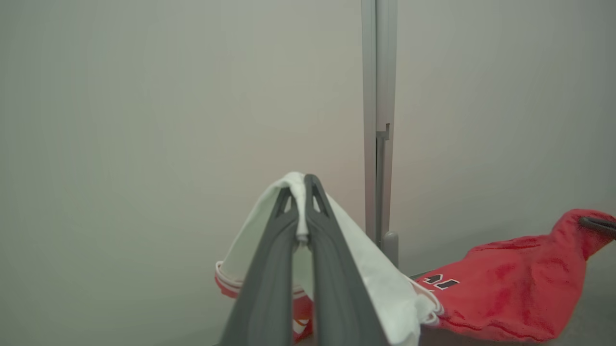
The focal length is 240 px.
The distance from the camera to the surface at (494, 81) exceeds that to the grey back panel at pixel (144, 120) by 15.6 centimetres.
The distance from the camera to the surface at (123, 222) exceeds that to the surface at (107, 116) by 5.2 centimetres.
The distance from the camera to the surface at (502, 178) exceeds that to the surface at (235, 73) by 23.7 centimetres.
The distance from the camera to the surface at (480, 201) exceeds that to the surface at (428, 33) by 17.2 centimetres.
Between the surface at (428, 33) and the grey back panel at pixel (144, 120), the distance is 51.5 centimetres.
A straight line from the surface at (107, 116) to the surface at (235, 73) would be 19.7 centimetres long.
